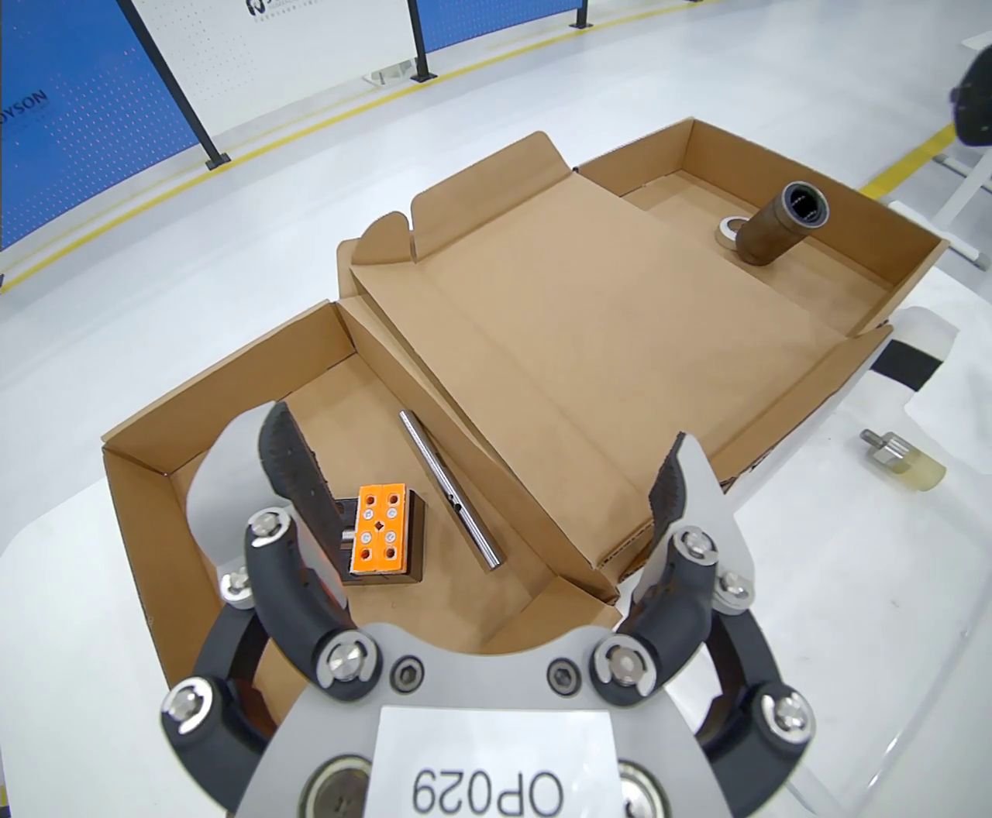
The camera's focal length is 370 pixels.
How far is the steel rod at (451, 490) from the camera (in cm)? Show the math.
Real size ~ 15.3 cm
Opposite edges: (402, 409), (499, 567)
Apparent size = sqrt((499 - 402)**2 + (567 - 409)**2) = 185 px
Distance = focal length * real size / apparent size = 370 * 15.3 / 185 = 30.6 cm
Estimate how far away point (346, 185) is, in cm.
187.1
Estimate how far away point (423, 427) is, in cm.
32.8
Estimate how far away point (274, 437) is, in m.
0.107
